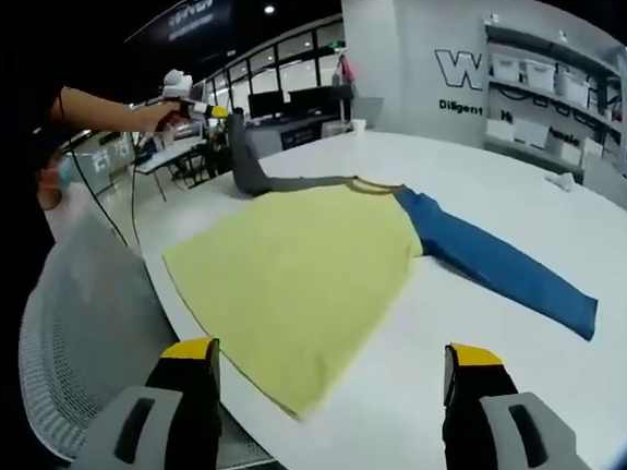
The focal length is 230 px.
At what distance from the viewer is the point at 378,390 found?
15.3 centimetres

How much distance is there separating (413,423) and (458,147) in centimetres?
102.7

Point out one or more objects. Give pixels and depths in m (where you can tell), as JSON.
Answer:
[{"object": "mesh office chair", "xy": [63, 337]}, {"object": "white table", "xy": [490, 184], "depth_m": 0.467}, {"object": "blue sleeve", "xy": [501, 267], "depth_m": 0.233}, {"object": "dark grey sleeve", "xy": [243, 157], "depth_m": 0.533}]

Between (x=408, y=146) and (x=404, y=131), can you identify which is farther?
(x=404, y=131)

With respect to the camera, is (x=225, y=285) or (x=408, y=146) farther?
(x=408, y=146)

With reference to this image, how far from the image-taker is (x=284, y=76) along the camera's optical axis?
147.20 inches

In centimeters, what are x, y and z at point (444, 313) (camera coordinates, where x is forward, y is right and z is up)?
(20.4, 13.6, -8.3)

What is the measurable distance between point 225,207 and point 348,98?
2.512m

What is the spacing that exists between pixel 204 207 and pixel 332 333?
455mm

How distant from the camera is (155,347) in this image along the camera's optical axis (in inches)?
8.03

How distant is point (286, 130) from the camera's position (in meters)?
2.229

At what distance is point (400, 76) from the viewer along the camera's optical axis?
1992 millimetres

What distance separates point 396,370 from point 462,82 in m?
2.814

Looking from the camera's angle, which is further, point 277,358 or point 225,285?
point 225,285

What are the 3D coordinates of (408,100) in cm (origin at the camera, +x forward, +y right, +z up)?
(224.5, 110.0, 161.0)

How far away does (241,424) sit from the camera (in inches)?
5.37

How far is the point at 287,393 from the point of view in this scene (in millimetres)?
161

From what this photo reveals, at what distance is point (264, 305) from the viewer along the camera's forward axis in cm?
25.0
